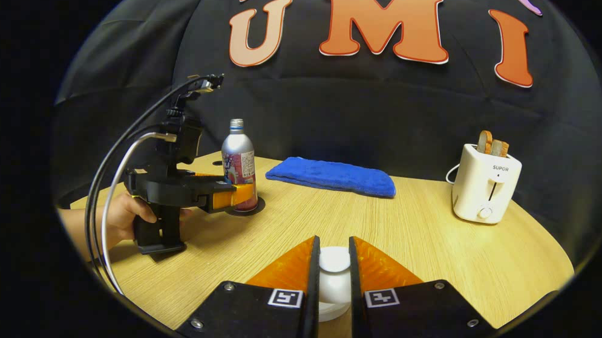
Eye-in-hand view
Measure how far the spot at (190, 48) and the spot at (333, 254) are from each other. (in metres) roughly 1.306 m
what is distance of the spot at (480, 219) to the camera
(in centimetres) 26.5 cm from the camera.
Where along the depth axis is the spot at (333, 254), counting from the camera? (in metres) That's 0.126 m.
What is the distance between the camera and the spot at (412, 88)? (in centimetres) I'd estimate 44.0 cm.
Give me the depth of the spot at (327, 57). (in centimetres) Maybe 52.0 cm.
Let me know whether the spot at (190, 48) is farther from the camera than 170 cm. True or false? False.
